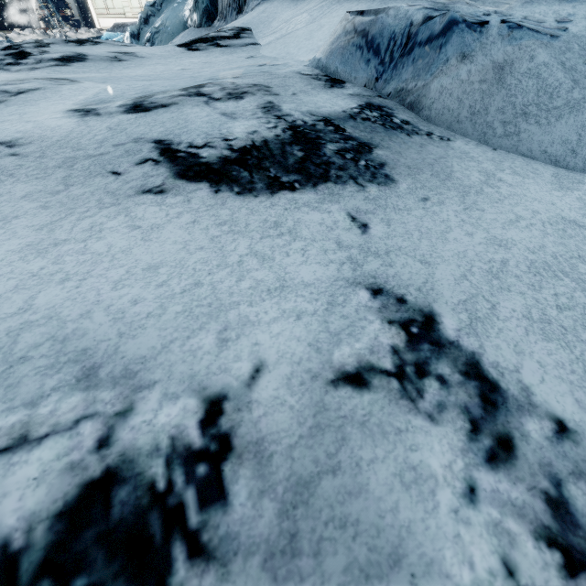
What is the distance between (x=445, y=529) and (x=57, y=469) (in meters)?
0.69

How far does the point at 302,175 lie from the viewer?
1424 mm

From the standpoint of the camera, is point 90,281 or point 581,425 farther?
point 90,281

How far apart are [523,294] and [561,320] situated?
0.41 ft

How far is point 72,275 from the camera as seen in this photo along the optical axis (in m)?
0.90

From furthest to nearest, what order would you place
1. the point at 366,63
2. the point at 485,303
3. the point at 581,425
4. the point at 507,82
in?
1. the point at 366,63
2. the point at 507,82
3. the point at 485,303
4. the point at 581,425

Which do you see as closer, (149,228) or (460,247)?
(149,228)

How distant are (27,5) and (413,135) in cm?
4892

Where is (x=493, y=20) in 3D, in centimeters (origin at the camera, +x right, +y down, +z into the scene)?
(159, -217, 233)

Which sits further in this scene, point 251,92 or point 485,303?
point 251,92

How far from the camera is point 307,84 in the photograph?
2.71 m

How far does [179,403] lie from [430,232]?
3.69 ft

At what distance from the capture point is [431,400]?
2.23 ft

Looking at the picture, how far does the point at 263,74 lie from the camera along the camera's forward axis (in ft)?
9.62

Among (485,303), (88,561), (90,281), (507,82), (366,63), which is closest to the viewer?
(88,561)

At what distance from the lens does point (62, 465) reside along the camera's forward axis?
525mm

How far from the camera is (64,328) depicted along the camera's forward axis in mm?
748

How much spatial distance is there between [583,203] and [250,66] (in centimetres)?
415

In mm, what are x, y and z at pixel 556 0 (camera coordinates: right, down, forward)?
(2253, -2504, 2508)

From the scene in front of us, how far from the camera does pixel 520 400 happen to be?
0.71m

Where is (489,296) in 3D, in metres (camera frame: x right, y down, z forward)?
(0.65, 0.01, 0.97)

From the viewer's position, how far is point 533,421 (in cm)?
67

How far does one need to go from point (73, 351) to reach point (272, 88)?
258 cm
